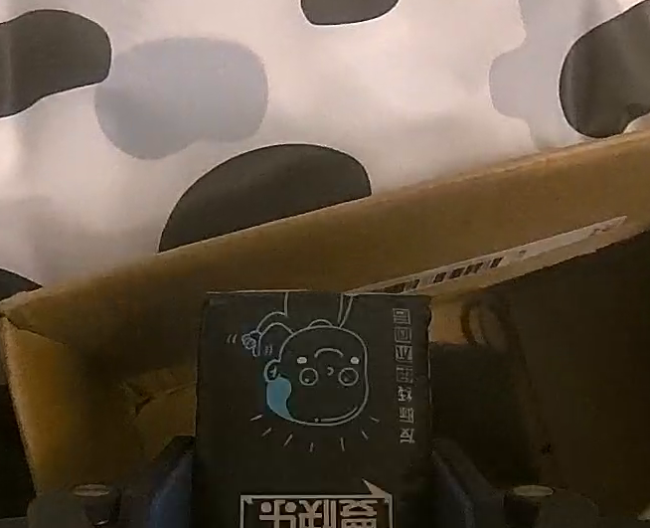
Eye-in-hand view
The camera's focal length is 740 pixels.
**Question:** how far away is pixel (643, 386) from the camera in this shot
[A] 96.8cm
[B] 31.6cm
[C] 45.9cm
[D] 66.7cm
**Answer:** B

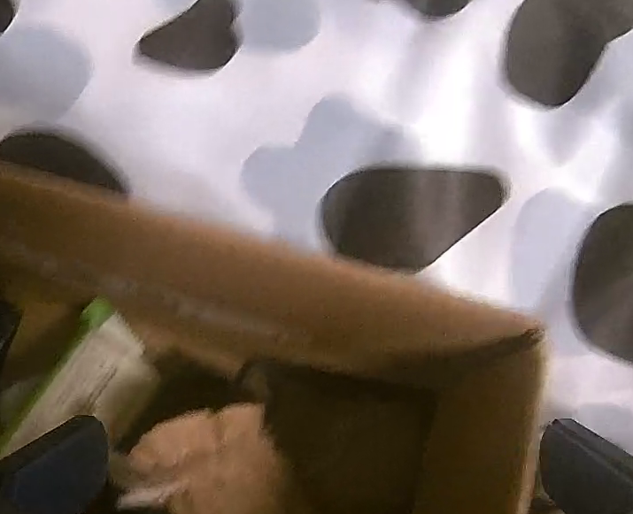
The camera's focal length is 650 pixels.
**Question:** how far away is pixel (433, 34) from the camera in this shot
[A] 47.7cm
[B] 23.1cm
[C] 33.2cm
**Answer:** B

